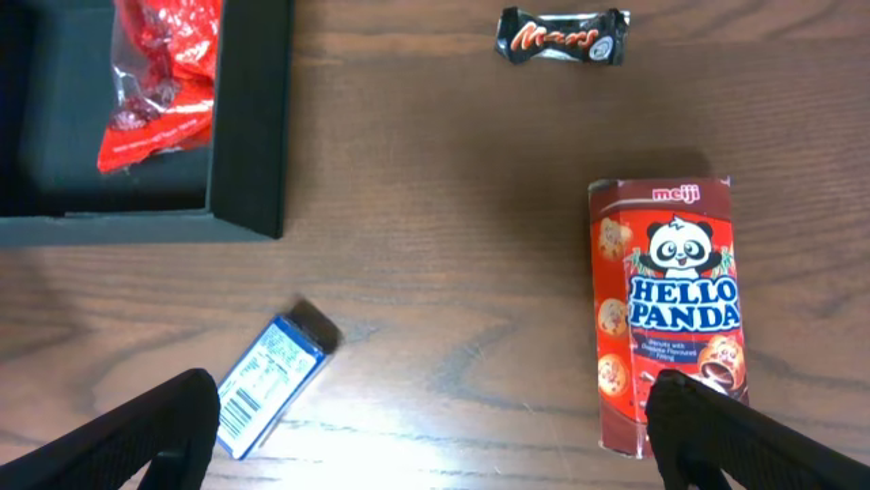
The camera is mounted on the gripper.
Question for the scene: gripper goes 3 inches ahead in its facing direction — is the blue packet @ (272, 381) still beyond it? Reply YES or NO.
YES.
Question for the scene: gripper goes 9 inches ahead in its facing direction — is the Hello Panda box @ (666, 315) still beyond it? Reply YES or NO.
NO.
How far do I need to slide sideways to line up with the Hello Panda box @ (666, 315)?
Roughly 5 inches right.
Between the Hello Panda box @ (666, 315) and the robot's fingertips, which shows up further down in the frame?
The robot's fingertips are further down in the frame.
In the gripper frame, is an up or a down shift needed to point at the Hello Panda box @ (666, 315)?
You'd move down.
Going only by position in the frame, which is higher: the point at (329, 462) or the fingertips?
The fingertips are higher in the frame.
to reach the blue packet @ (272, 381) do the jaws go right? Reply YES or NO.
NO.
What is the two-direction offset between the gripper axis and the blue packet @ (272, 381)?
It's 4 inches left and 4 inches down in the gripper's frame.
